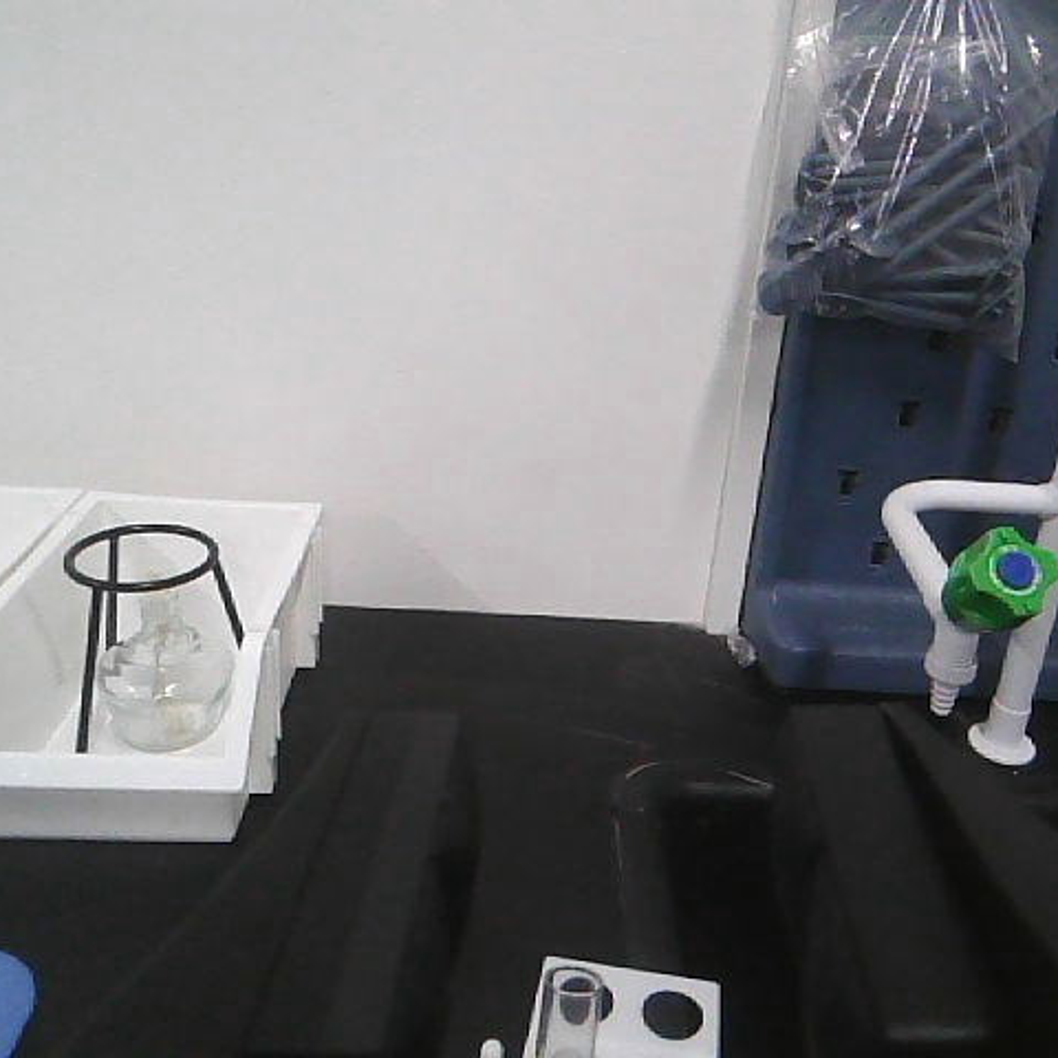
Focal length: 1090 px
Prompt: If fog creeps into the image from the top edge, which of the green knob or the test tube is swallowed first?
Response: The green knob.

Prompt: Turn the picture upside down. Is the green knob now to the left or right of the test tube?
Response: Left.

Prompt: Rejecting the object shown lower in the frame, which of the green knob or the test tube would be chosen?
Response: The green knob.

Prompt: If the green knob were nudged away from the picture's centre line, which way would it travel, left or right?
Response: Right.

